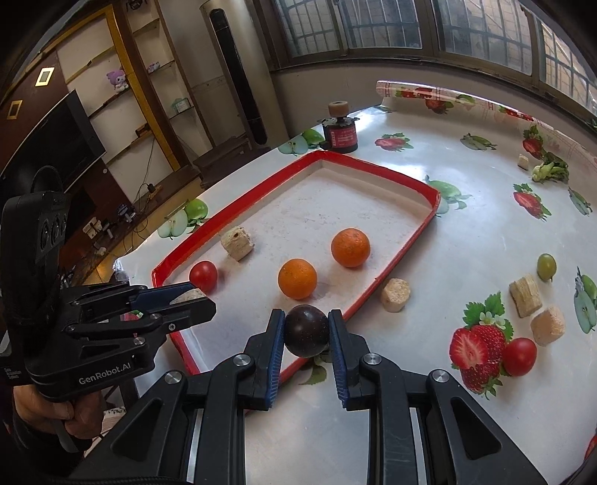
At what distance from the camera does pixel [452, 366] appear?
The camera is 13.7 cm from pixel [452, 366].

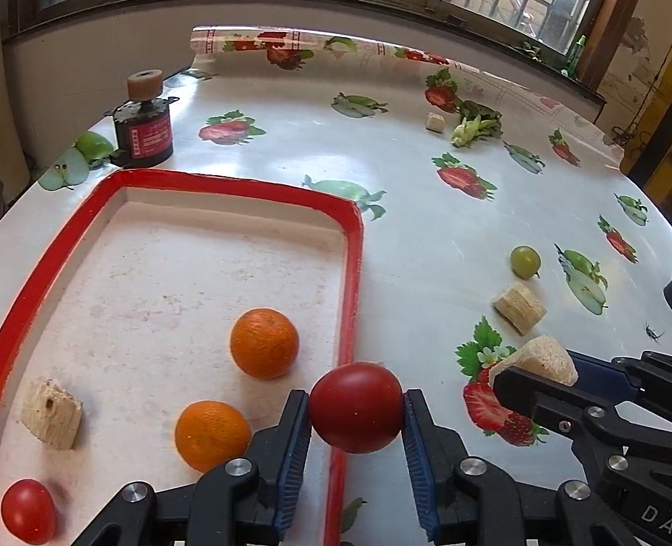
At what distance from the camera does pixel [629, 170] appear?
The camera is 111.0 cm from pixel [629, 170].

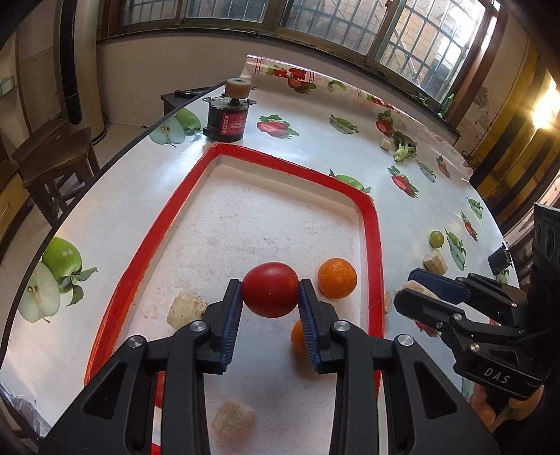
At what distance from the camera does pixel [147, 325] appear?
The camera is 13.6 cm from pixel [147, 325].

